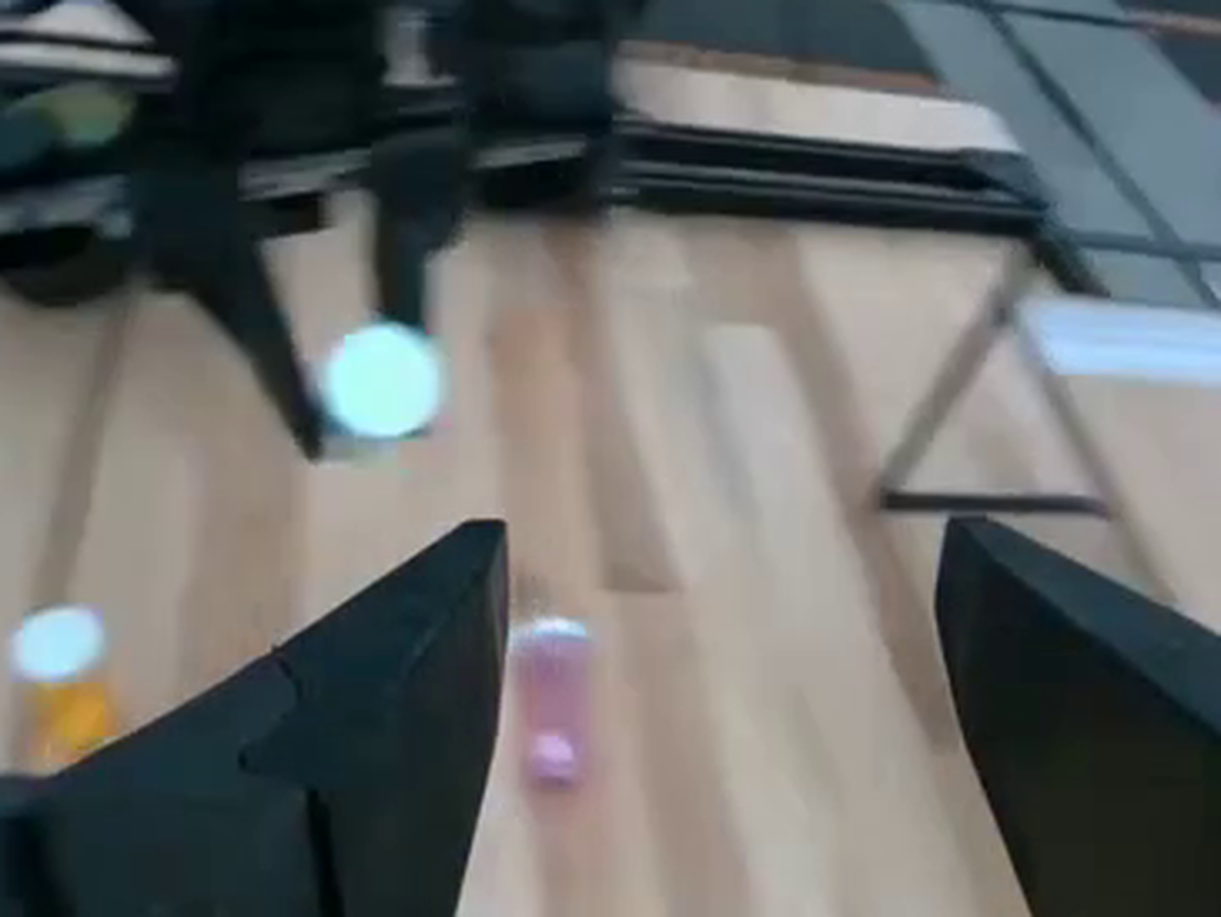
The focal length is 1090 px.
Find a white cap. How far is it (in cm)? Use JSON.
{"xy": [58, 644], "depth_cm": 35.8}
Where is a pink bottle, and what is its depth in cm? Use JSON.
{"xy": [550, 644], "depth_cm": 44.8}
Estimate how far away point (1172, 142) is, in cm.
296.4
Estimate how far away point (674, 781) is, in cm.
43.6
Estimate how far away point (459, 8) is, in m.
0.589
